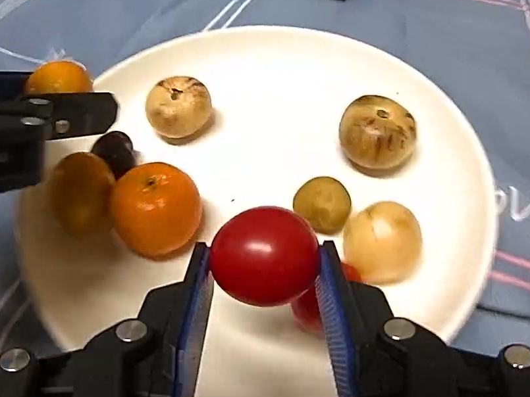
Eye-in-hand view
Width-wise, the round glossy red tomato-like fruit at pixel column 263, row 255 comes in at 1.2 inches.
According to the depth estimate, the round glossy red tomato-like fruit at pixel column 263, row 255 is 4.1 inches from the camera.
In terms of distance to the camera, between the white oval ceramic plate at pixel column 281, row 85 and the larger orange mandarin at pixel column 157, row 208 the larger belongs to the white oval ceramic plate.
